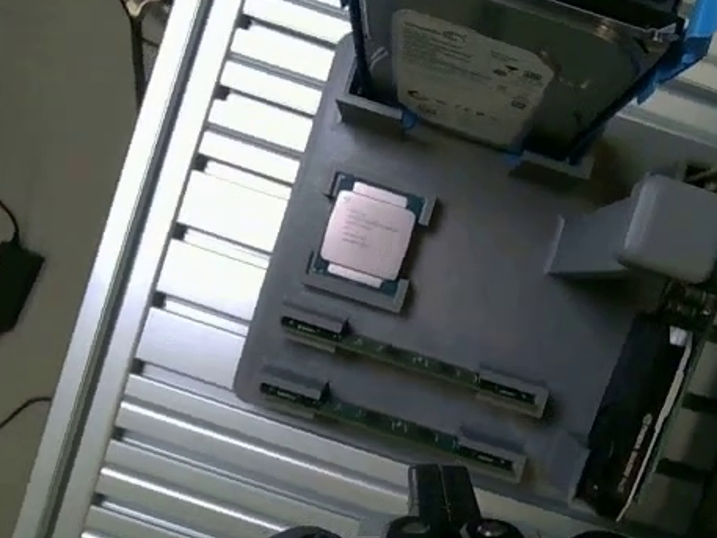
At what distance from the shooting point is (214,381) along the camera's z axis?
346 millimetres

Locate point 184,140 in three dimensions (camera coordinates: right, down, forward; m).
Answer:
(-0.095, -0.070, 0.350)

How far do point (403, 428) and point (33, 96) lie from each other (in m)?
1.233

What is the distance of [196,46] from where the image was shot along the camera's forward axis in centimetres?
35.6

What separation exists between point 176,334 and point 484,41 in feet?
0.747

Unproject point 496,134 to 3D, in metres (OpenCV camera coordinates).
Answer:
(0.068, -0.066, 0.304)

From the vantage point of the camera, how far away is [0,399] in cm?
128.7

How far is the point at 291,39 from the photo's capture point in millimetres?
350

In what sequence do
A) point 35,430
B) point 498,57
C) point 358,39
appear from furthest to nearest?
point 35,430
point 358,39
point 498,57

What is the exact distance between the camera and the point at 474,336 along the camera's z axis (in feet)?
1.076

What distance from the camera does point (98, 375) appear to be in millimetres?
359

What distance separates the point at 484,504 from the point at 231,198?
0.721 ft

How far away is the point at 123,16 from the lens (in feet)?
4.105

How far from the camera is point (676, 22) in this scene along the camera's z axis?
0.179 metres

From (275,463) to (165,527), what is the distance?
7.5cm

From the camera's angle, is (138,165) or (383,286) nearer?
(383,286)

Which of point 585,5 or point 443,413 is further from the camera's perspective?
point 443,413

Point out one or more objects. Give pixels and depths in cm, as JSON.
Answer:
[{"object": "square processor chip", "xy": [369, 231], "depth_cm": 32.0}, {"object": "black power brick", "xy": [8, 284], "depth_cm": 126.8}, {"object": "grey holder", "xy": [518, 292], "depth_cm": 32.7}]
